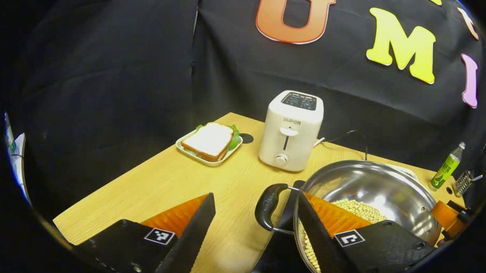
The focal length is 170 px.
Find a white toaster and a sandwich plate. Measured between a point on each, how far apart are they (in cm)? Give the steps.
White toaster: pixel (296, 107), depth ≈ 34.5 cm
Sandwich plate: pixel (190, 153), depth ≈ 35.9 cm
Difference in the image plane ≈ 26.2 cm
Depth difference = 35.9 − 34.5 = 1.4 cm
Total distance = √(difference in the image plane² + depth difference²) = √(26.2² + 1.4²) = 26.2 cm
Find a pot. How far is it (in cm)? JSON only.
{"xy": [366, 181], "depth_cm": 26.3}
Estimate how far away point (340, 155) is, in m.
0.473
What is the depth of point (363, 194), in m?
0.259
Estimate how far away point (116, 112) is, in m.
0.432
